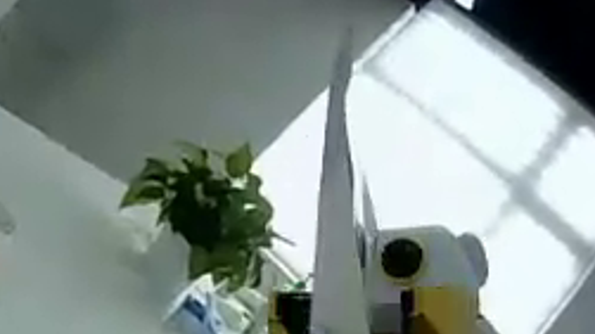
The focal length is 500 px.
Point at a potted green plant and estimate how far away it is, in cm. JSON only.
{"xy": [207, 193], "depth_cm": 108.0}
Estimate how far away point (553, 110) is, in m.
2.690
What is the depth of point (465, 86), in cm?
276.9
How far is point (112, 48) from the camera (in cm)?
294.6
